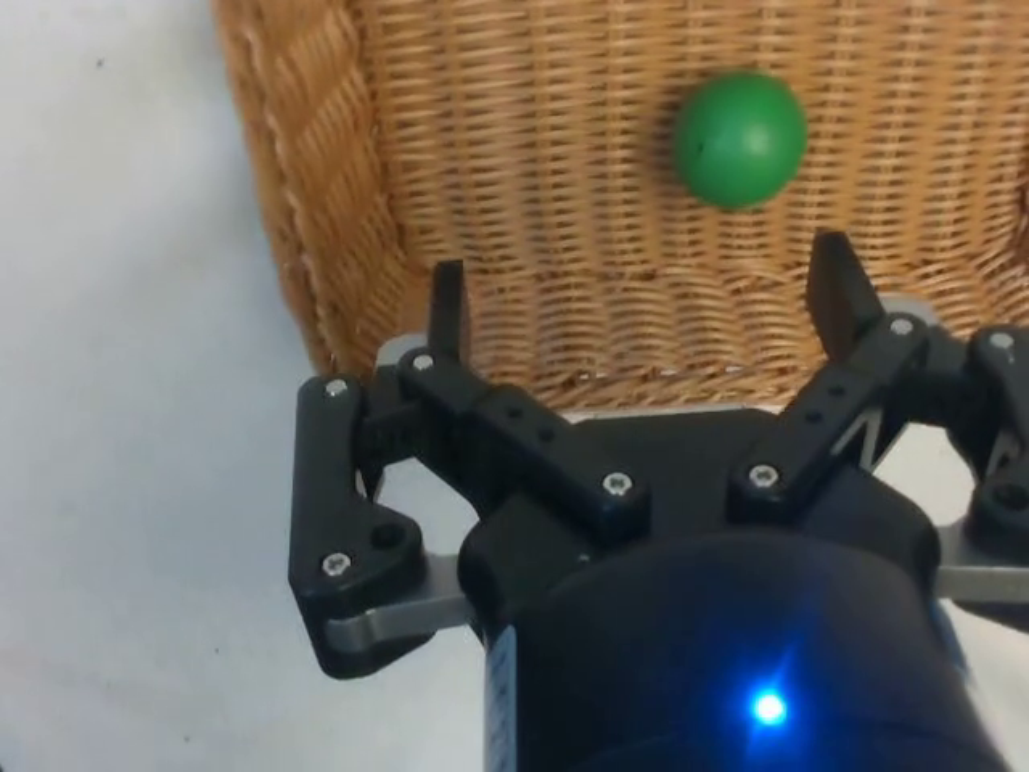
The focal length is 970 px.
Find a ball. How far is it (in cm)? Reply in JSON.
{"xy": [742, 129], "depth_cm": 31.8}
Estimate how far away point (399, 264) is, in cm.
38.1
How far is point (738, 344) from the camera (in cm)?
37.2
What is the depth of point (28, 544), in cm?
49.2
